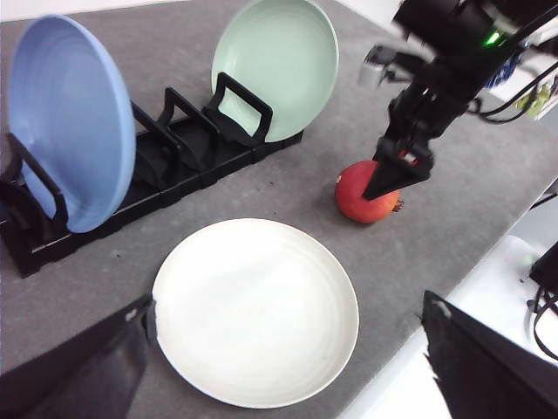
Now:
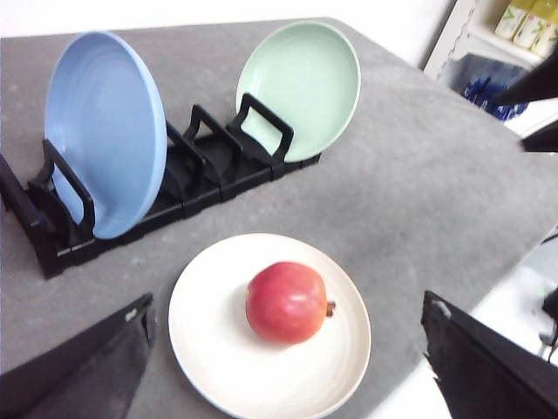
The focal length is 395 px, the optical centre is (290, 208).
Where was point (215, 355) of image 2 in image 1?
[202, 344]
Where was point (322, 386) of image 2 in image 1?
[311, 367]
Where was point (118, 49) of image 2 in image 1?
[76, 34]
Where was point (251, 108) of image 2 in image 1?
[227, 88]
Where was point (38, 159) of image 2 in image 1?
[6, 154]
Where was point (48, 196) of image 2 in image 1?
[18, 192]
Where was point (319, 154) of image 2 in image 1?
[301, 133]
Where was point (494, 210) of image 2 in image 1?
[481, 180]
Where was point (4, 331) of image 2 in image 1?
out of view
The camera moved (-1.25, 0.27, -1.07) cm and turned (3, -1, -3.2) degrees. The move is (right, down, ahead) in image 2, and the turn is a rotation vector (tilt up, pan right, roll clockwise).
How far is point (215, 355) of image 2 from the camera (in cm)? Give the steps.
Same point in image 1: (202, 344)
Lens distortion: small
With the camera's turn undone = (202, 344) rotated by (-3, 1, 3.2) degrees = (199, 362)
Shift in x = 199 - 215 = -16 px
Pixels from centre = 199 - 290 = -91 px
Depth = (focal length * move right - pixels from centre * move ahead) / shift = (395 * (-1.25) - (-91) * (-1.07)) / (-16) = (-493.75 - 97.37) / (-16) = -591.12 / (-16) = 36.9 cm
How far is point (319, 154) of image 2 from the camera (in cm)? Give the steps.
Same point in image 1: (301, 133)
Lens distortion: small
With the camera's turn undone = (301, 133) rotated by (-3, 1, 3.2) degrees = (311, 155)
Shift in x = 311 - 319 = -8 px, too small to triangulate
Depth by eye ~ 63.3 cm
